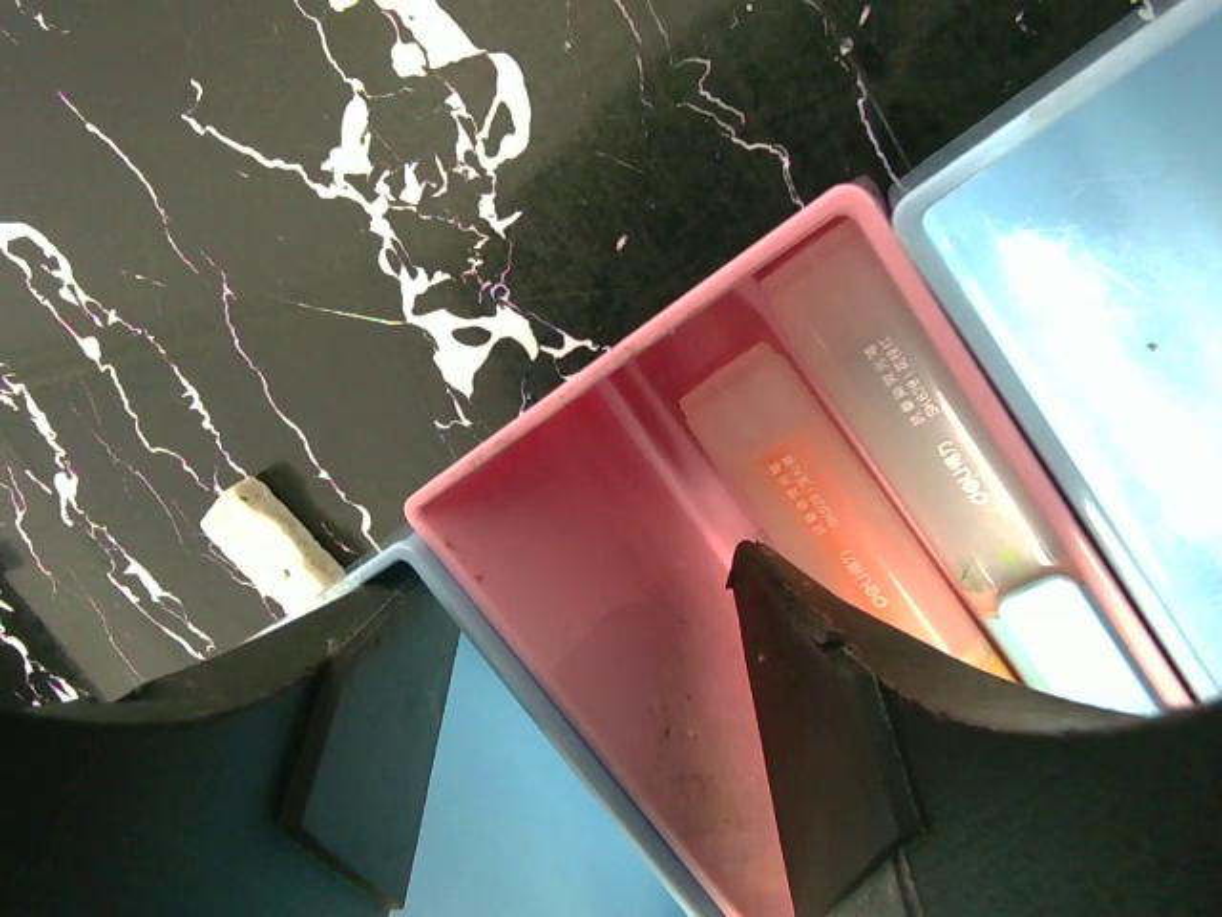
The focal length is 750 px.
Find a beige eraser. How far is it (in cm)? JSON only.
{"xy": [266, 541], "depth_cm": 20.7}
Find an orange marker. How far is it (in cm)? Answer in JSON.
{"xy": [841, 554], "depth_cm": 14.5}
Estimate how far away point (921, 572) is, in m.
0.141
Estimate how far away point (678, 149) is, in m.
0.146
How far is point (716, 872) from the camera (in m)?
0.118
